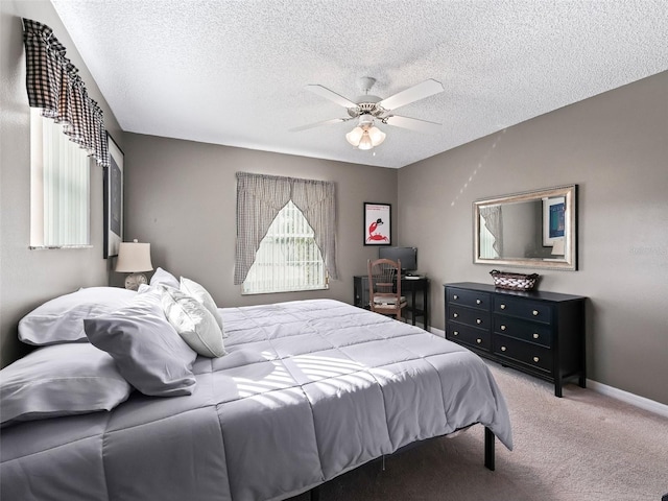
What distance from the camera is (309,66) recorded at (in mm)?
2336

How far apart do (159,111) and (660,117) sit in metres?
4.31

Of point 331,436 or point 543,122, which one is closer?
point 331,436

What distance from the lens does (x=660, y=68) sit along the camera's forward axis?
240 centimetres

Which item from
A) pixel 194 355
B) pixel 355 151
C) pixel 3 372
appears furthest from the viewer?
pixel 355 151

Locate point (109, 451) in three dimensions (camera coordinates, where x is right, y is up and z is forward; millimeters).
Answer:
(-727, -649, 1027)

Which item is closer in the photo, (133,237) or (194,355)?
(194,355)

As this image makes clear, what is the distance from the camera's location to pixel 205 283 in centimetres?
405

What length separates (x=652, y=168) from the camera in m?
2.52

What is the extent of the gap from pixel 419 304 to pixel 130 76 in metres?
4.41

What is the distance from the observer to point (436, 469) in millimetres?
1843

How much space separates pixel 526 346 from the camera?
2988 mm

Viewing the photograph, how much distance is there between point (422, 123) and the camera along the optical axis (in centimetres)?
275

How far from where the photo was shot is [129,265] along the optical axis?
3.13 m

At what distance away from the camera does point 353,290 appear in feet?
16.5

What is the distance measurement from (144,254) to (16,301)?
1.93 metres

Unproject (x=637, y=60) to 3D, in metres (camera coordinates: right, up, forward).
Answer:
(2.18, 1.37, 2.28)

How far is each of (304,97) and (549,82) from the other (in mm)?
2036

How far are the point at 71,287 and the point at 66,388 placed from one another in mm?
1223

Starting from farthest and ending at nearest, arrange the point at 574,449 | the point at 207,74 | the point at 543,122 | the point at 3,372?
the point at 543,122, the point at 207,74, the point at 574,449, the point at 3,372

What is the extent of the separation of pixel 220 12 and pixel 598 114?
3175mm

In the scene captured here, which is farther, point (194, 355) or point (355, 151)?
point (355, 151)

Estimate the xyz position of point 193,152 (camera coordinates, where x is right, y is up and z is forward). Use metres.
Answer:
(-1.76, 1.22, 3.98)
